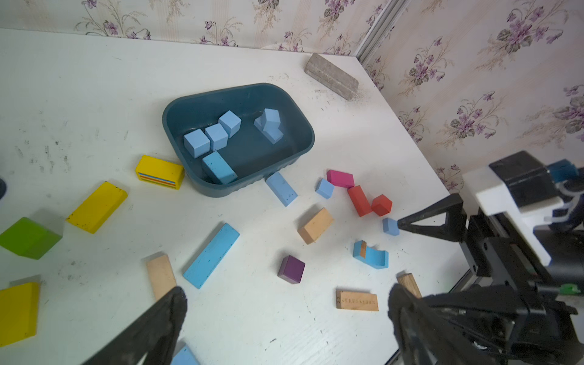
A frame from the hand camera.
Compared with the pink block at (x=341, y=179), does the purple block at (x=293, y=266) have more room between it and the photo's top edge? yes
Suppose an object were set at the exact midpoint of the purple block at (x=293, y=266) and the long blue brick at (x=199, y=270). Would it show up left of the purple block at (x=293, y=266) in the image? yes
In a y-up frame laid over the photo, is the y component of the offset vector from the pink block at (x=341, y=179) toward the long blue brick at (x=199, y=270) negative or positive? negative
If you average the pixel positions of the pink block at (x=341, y=179) and the long blue brick at (x=199, y=270), is the result to the right or left of the pink block at (x=341, y=179)? left
For a time-of-flight sensor at the lens, would the pink block at (x=341, y=179) or the long blue brick at (x=199, y=270) return its echo later? Answer the long blue brick at (x=199, y=270) or the pink block at (x=341, y=179). the pink block
If a function returns true when its first argument is farther from the camera, does `check(the long blue brick at (x=199, y=270), the pink block at (x=341, y=179))` return true? no
